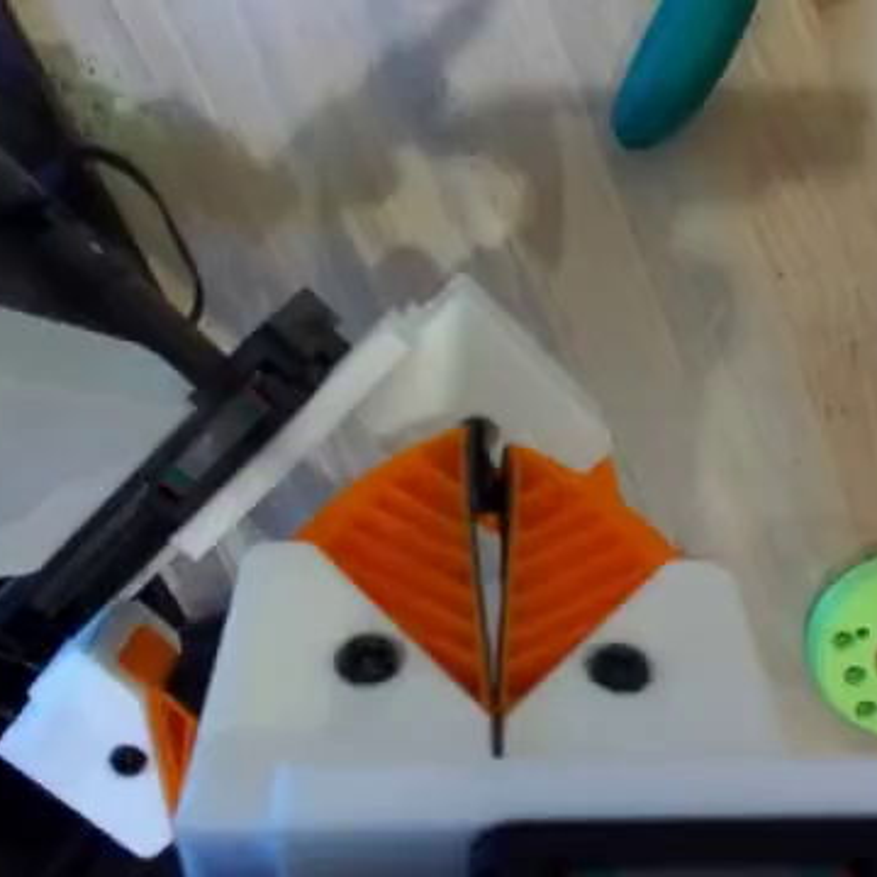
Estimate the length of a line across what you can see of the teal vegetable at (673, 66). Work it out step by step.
True span ~ 3.0 cm
Endpoints: (636, 49), (714, 85)
Apparent span = sqrt((714 - 636)**2 + (85 - 49)**2) = 86 px
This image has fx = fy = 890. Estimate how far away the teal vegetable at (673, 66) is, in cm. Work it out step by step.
Distance from the camera = focal length * true span / apparent span = 890 * 3.0 / 86 = 31.0 cm
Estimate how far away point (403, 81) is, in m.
0.35
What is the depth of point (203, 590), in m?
0.43
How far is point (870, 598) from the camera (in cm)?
38.7
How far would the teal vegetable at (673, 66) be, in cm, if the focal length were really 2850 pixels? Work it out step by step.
Distance from the camera = focal length * true span / apparent span = 2850 * 3.0 / 86 = 99.4 cm
